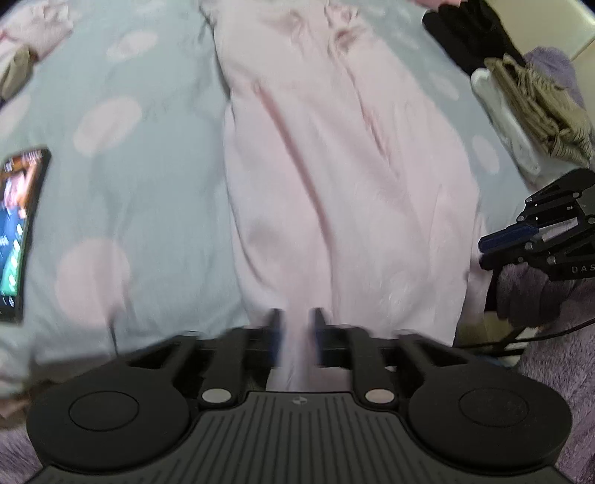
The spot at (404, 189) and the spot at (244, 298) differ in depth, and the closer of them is the spot at (244, 298).
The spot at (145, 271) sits 16.6 cm from the camera.
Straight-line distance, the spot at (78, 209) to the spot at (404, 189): 28.0 cm.
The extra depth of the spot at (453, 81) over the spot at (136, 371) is 35.9 cm.
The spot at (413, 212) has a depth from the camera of 22.9 cm.
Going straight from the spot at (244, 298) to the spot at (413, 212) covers 16.0 cm.
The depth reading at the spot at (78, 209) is 16.4 cm.
